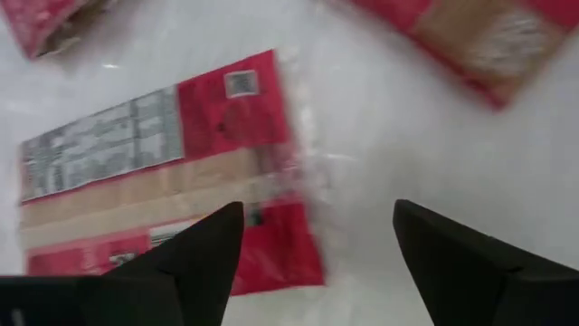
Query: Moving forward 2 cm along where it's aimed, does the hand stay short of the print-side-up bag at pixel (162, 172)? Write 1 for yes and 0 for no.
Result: 1
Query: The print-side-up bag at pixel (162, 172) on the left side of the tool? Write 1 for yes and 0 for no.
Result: 1
